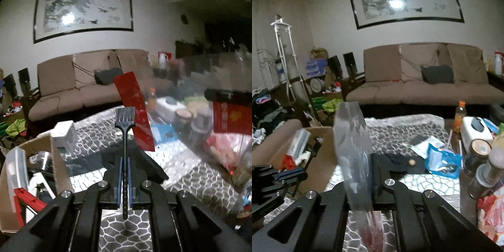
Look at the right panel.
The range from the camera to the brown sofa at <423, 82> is 135.2 cm.
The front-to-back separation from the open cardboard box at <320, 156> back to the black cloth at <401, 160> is 8.7 cm.
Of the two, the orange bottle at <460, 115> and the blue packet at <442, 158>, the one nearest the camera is the blue packet.
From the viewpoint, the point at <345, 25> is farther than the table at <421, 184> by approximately 118.6 cm.
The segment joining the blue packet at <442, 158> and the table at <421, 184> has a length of 12.1 cm.
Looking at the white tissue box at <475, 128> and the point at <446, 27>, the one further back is the point at <446, 27>.
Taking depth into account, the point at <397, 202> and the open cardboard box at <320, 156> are 40.0 cm apart.
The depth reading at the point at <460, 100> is 102.1 cm.
